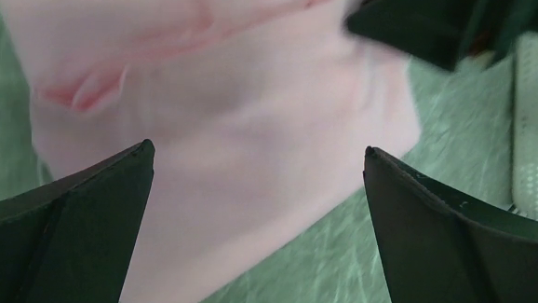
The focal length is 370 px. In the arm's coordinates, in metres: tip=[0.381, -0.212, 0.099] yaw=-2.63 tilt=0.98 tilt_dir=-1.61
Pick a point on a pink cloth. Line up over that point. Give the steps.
Pink cloth: pixel (175, 11)
Spot straight below the gripper: (176, 127)
Gap right in the image ≈ 0.000 m
Gap up in the image ≈ 0.067 m
Image right, in the arm's axes = (cos(yaw), sin(yaw)) = (cos(-2.63), sin(-2.63)) = (-0.872, -0.490)
Image up, in the arm's axes = (-sin(yaw), cos(yaw)) = (0.490, -0.872)
Move = gap right × image right + gap up × image up = 0.000 × (-0.872, -0.490) + 0.067 × (0.490, -0.872) = (0.033, -0.058) m
Target = tip + move = (0.381, -0.212) + (0.033, -0.058) = (0.414, -0.270) m
Distance to move = √(0.033² + (-0.058)²) = 0.067 m
Lined up before moving (within 0.02 m)? 0.067 ≥ 0.02, so no
